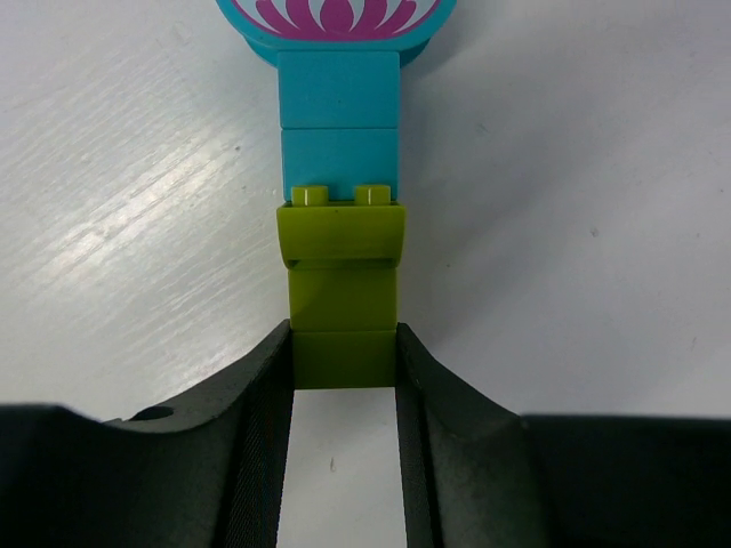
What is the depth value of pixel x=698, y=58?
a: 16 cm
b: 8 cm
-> a
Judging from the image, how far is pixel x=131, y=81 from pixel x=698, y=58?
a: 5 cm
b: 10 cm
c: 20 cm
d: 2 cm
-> c
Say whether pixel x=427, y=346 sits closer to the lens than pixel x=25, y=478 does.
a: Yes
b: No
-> b
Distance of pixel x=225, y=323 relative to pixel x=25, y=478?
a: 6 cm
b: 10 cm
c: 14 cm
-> c
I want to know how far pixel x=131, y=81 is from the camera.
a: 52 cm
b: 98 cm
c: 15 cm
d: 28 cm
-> c
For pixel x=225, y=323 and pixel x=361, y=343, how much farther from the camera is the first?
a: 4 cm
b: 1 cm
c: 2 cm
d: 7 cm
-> a
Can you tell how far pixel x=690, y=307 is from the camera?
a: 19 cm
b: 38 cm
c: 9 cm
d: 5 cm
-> a
